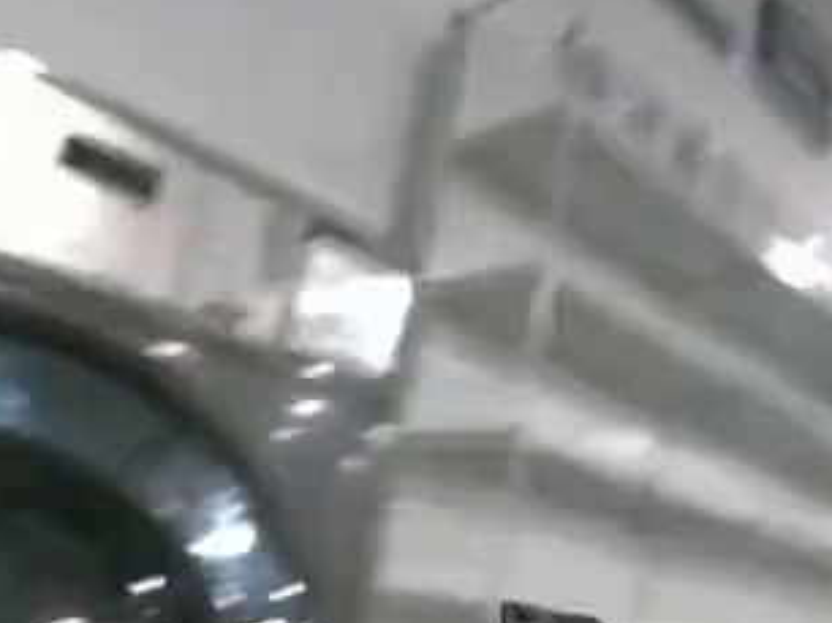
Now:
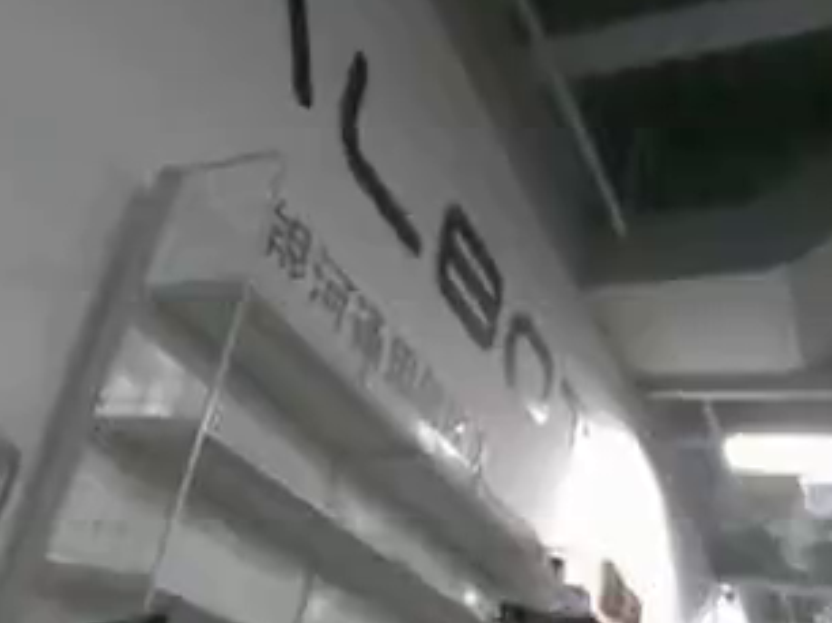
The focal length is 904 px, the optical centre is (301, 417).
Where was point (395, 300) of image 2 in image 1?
[716, 111]
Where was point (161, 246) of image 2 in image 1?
[463, 96]
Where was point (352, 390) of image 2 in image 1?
[688, 219]
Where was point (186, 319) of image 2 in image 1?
[505, 173]
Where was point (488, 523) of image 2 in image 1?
out of view
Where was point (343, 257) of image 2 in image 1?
[651, 72]
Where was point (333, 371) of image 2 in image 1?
[666, 195]
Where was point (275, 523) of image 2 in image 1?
[624, 370]
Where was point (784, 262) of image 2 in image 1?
out of view
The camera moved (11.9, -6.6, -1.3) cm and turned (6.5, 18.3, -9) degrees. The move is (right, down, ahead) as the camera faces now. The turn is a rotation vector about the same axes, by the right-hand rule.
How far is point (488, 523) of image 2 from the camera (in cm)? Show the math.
Same point in image 1: out of view, so can't triangulate
Depth by eye ~ 354.2 cm
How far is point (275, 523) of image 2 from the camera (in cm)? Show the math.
Same point in image 1: (624, 370)
Lens distortion: small
Without the rotation = (624, 370) rotated by (-6.5, -18.3, 9) degrees = (319, 499)
Disparity in x = 319 - 275 = 44 px
Pixels from centre = 319 - 301 = 18 px
Depth = (focal length * move right - pixels from centre * move ahead) / disparity = (904 * 11.9 - 18 * (-1.3)) / 44 = (10757.6 - (-23.4)) / 44 = 10781 / 44 = 245.0 cm
